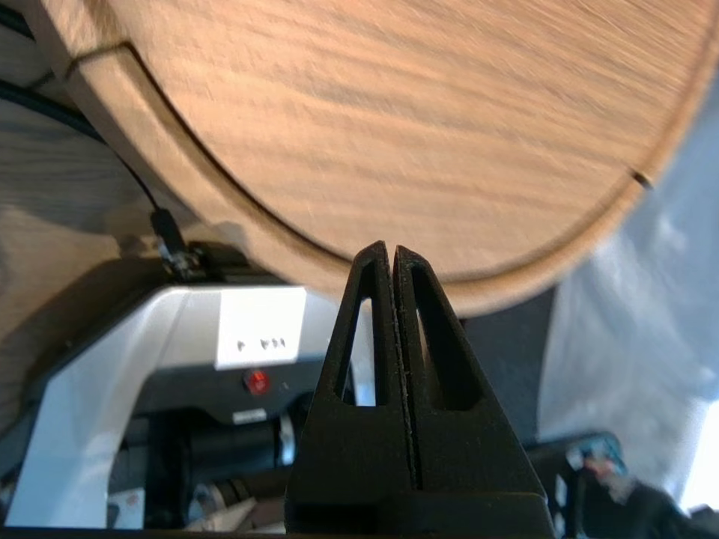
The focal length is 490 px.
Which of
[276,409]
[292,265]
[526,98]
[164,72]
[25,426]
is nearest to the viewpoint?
[164,72]

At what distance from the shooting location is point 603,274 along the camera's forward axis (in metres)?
0.692

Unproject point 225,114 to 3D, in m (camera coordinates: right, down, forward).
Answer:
(-0.048, -0.056, 0.174)

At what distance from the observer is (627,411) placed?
655mm

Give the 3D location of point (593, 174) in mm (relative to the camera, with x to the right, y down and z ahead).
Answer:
(143, -58, 298)

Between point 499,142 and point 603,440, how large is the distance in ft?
1.543

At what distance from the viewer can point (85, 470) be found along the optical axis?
505 millimetres

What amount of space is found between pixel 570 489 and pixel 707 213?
0.359 meters

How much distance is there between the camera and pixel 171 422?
569 mm

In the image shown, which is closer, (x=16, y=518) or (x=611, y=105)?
(x=611, y=105)

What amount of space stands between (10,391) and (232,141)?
26.77 inches

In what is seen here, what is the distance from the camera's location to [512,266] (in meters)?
0.285

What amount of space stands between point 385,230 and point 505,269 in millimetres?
91

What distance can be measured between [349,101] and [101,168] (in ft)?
1.891

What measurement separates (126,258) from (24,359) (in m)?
0.192

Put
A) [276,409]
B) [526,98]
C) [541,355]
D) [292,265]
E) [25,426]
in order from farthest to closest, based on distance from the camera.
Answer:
[541,355] → [276,409] → [25,426] → [526,98] → [292,265]

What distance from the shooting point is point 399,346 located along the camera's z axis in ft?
0.330

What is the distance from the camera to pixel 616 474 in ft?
1.698

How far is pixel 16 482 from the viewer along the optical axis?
484 millimetres

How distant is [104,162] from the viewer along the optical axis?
656 mm

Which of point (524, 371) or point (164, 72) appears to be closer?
point (164, 72)

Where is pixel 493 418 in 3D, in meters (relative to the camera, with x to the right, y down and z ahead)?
(0.022, 0.025, 0.082)

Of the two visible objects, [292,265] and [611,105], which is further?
[611,105]
